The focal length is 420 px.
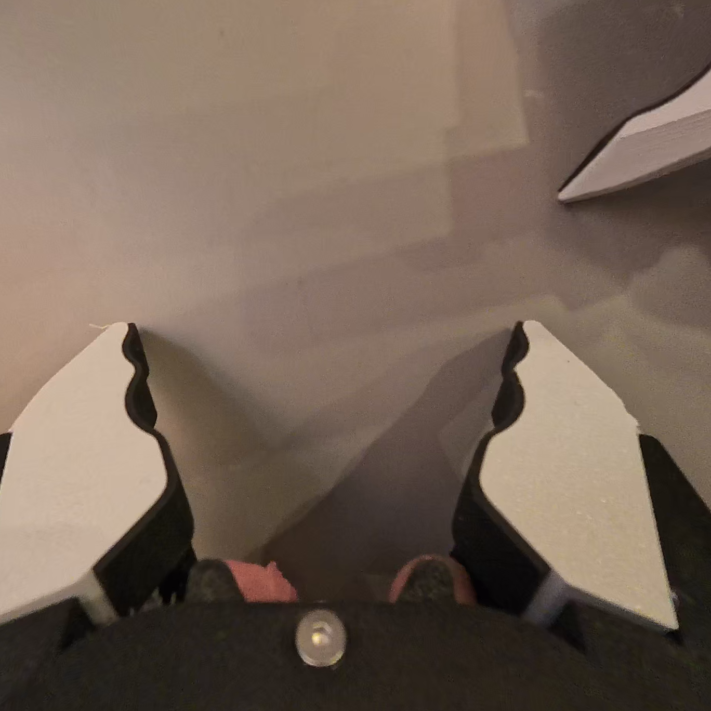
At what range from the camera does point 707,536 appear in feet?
0.226

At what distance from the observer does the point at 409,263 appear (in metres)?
0.141

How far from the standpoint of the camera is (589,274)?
14.6 centimetres

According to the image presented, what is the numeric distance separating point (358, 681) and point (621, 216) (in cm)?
15.7

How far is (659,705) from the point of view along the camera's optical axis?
1.99 inches

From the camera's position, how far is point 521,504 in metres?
0.071

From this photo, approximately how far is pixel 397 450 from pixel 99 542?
0.305 ft

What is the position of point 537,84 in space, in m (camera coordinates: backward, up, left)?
(-0.148, 0.093, -0.061)

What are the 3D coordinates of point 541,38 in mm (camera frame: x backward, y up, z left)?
(-148, 110, -63)

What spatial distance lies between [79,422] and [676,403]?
0.171 meters

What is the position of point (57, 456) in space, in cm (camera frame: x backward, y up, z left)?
(-7.3, -1.8, 5.5)

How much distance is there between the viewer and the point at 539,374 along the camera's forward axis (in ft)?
0.328

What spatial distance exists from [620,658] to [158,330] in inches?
5.26

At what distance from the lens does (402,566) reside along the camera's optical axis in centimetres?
13.6

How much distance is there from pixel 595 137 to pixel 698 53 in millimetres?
47

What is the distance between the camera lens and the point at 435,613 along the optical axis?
0.173ft

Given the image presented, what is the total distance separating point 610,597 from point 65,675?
6.8 centimetres

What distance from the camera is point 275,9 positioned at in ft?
0.466
